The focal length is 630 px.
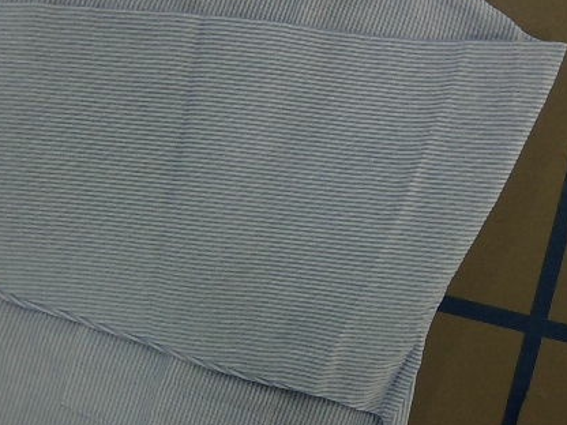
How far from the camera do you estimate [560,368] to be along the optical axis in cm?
36.0

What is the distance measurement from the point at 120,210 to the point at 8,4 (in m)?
0.128

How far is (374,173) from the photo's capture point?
346mm

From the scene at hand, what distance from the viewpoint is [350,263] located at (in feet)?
1.129

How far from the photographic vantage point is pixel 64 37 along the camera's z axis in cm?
33.7

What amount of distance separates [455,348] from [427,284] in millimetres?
47

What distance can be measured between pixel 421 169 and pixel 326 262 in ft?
0.237

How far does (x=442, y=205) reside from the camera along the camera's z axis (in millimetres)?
341

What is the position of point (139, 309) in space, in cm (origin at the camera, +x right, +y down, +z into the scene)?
(-7.8, 5.3, 34.4)

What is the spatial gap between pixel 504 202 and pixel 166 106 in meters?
0.195

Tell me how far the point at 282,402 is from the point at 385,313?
2.99 inches

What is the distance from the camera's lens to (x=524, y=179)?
355 millimetres

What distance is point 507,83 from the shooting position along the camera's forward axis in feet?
1.111

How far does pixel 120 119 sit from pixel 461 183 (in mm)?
188

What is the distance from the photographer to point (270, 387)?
1.162 ft

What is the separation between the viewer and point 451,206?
34.1cm

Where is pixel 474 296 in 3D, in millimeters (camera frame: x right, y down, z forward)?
(107, 47, 359)

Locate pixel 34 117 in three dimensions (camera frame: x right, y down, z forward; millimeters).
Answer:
(-135, -51, 338)
